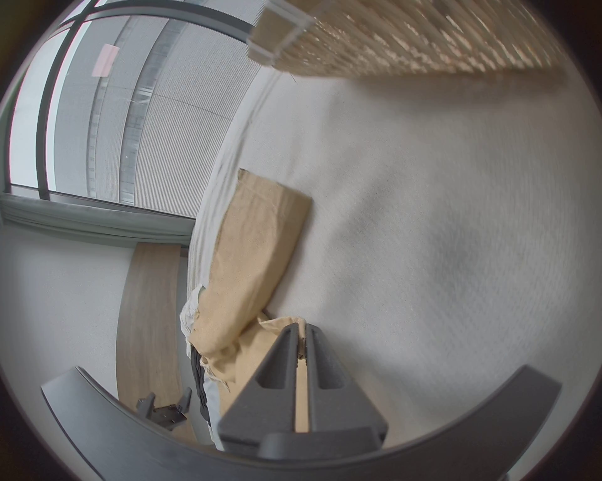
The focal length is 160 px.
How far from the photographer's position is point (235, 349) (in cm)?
17.0

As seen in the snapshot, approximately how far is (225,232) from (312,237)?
24.7 cm

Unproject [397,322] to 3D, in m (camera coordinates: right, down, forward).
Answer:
(0.047, 0.039, 0.066)

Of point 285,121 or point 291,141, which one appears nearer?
point 291,141

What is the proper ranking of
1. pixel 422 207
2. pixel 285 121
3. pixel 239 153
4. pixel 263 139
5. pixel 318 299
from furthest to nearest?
1. pixel 239 153
2. pixel 263 139
3. pixel 285 121
4. pixel 318 299
5. pixel 422 207

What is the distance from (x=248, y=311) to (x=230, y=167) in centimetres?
36.7

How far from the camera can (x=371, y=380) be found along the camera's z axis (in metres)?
0.070

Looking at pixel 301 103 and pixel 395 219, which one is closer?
pixel 395 219

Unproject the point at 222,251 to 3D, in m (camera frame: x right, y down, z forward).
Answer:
(-0.160, 0.021, 0.314)

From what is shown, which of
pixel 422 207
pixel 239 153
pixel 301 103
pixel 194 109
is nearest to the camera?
pixel 422 207

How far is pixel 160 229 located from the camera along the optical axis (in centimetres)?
102.4

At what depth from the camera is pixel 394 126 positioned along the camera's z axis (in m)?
0.071

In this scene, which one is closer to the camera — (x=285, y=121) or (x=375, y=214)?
(x=375, y=214)

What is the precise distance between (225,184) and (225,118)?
33.51 inches

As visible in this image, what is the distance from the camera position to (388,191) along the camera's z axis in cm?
7.6

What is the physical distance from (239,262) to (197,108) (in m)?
1.145

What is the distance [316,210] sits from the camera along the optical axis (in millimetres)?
121

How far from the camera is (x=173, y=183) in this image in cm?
97.6

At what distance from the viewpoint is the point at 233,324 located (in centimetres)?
15.0

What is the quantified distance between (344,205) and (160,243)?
1587mm

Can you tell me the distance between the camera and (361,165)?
9.0 cm

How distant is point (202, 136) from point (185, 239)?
0.822 meters

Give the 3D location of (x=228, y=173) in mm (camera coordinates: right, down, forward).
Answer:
(-184, -170, 377)
